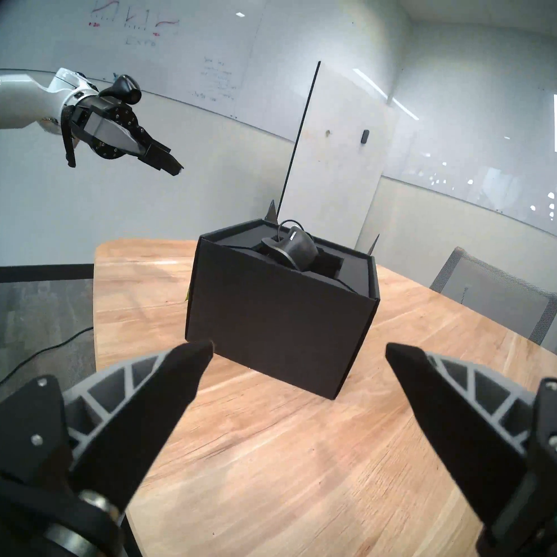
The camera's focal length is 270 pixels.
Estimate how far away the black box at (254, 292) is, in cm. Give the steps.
True size ≈ 21.7 cm
Endpoints: (192, 269), (366, 333)
Size in the image = √((366 − 192)² + (333 − 269)²) = 185 px
Distance from the camera = focal length × true size / size in the image = 270 × 21.7 / 185 = 31.7 cm
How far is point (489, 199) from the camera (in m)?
2.239
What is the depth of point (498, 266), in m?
2.217
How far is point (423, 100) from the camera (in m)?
2.579
